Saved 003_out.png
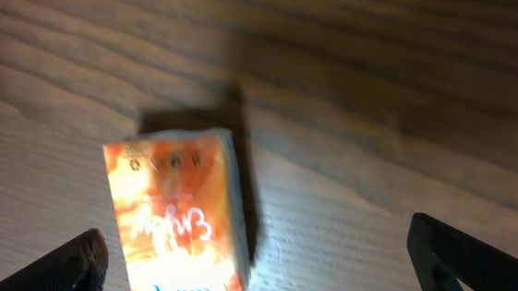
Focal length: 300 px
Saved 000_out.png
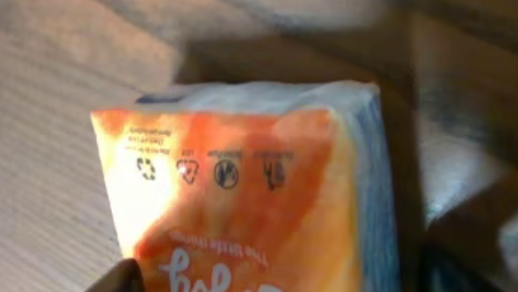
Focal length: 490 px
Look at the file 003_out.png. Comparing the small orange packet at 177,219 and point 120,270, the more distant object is point 120,270.
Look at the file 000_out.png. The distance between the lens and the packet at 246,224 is 8.0 centimetres.
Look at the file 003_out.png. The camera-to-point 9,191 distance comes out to 15.9 centimetres.
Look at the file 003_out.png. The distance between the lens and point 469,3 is 11.4 centimetres.
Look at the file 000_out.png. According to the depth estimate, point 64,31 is 12.2 centimetres from the camera.
